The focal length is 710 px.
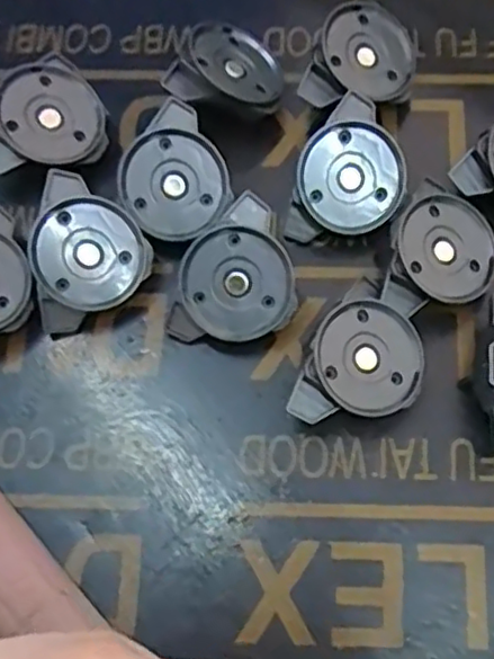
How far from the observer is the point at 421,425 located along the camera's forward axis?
26.4 cm

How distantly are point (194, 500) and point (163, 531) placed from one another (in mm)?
15

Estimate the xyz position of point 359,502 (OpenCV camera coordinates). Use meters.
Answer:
(0.042, 0.064, 0.254)

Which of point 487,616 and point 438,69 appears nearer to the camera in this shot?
point 487,616

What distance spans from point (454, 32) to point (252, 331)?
178mm

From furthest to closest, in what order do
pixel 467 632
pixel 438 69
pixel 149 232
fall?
pixel 438 69, pixel 149 232, pixel 467 632

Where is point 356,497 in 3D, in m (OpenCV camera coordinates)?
(0.041, 0.063, 0.255)

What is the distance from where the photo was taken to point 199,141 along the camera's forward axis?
0.293 meters

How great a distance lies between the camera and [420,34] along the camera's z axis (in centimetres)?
33.7

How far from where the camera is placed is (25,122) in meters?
0.310

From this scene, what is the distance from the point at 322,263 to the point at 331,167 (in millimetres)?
38

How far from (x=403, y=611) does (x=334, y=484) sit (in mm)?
51

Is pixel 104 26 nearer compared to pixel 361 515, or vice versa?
pixel 361 515

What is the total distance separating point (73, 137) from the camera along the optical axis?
315mm

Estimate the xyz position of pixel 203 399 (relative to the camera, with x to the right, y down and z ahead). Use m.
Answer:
(-0.017, 0.028, 0.275)

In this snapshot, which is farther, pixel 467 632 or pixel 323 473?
pixel 323 473

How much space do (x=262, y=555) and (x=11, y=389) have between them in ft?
0.391

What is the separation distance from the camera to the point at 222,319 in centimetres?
27.6

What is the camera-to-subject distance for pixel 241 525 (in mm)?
254

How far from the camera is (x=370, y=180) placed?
0.950ft

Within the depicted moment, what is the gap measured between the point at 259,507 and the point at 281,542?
15 mm

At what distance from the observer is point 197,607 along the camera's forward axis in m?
0.244

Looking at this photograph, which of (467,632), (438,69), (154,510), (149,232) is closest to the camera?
(467,632)
